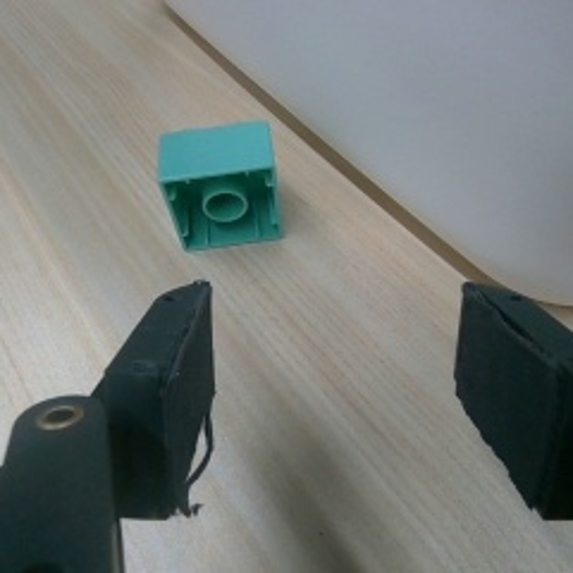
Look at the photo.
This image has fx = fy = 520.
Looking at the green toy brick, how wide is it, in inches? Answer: 1.3
